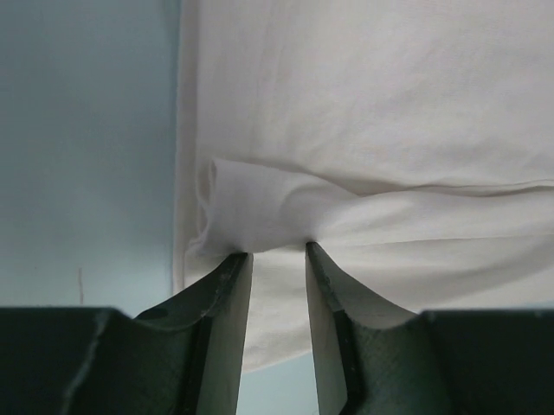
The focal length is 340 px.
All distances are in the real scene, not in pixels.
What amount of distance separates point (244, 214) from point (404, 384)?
4.38 inches

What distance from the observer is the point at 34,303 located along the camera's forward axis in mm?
135

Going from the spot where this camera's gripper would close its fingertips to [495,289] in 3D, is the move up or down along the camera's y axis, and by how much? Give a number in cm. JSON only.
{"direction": "down", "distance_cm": 3.8}

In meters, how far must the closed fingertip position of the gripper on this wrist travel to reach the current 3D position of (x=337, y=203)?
0.035

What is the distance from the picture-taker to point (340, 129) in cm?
13.5

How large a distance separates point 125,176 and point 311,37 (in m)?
0.081

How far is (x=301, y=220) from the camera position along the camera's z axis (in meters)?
0.153

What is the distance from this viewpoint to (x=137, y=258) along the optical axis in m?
0.140

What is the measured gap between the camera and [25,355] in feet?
0.105

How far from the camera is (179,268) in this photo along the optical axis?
5.88 inches

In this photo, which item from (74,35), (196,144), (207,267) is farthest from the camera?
(207,267)

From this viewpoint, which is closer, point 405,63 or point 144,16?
point 144,16

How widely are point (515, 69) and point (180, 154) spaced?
0.489 feet

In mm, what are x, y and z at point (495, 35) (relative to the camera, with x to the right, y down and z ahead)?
(87, -71, 135)

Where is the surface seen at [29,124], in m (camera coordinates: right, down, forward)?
(-0.077, -0.026, 0.103)

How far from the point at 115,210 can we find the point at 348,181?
96 mm

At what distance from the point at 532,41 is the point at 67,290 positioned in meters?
0.221

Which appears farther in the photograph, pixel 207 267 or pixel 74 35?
pixel 207 267

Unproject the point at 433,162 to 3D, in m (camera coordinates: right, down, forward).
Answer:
(0.071, -0.022, 0.155)

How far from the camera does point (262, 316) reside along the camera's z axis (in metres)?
0.181

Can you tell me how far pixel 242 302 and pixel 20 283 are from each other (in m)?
0.089

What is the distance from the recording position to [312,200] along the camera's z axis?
0.149 meters

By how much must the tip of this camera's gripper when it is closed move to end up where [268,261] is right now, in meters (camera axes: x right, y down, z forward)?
(-0.004, 0.007, 0.015)

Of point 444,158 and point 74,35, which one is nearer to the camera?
point 74,35

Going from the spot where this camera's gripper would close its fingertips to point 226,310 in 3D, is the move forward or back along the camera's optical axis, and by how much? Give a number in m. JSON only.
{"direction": "back", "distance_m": 0.070}

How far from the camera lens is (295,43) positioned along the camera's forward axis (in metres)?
0.114

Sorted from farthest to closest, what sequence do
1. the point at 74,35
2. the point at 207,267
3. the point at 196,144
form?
the point at 207,267 > the point at 196,144 > the point at 74,35
